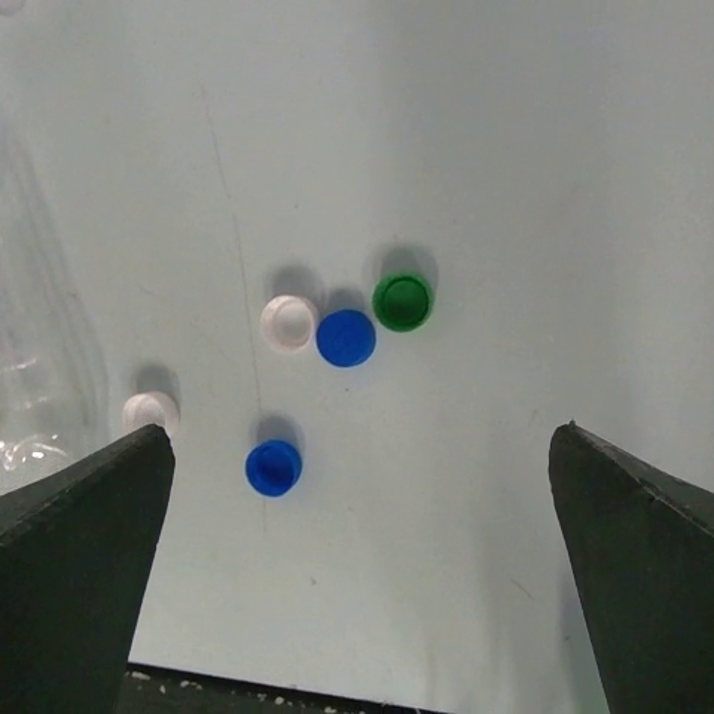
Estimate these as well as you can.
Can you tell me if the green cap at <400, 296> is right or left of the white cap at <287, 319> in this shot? right
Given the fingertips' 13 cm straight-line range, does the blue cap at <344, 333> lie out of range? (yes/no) Yes
